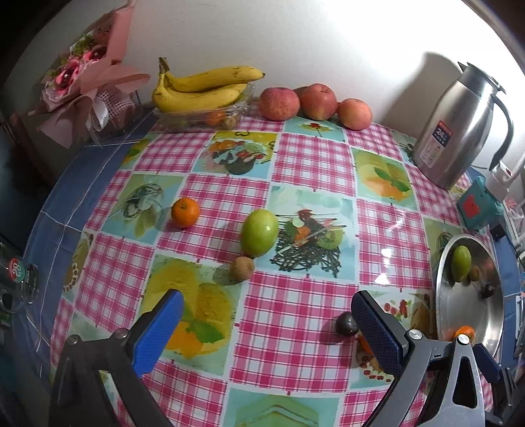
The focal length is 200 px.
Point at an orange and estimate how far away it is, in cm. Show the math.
Position in the image: (185, 212)
Edge pixels: (175, 223), (196, 201)
Size in the image = sqrt((196 - 175)^2 + (223 - 201)^2) = 30 px
Real size ≈ 3.6 cm
Depth = focal length * real size / size in the image = 200 * 3.6 / 30 = 24.0 cm
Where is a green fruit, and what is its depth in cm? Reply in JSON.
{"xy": [259, 233], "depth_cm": 19.8}
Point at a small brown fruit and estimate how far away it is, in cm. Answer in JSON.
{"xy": [242, 268], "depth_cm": 19.6}
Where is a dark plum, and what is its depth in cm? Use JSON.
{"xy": [347, 324], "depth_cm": 16.9}
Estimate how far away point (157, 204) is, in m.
0.255
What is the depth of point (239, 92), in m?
0.308
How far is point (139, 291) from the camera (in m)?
0.198
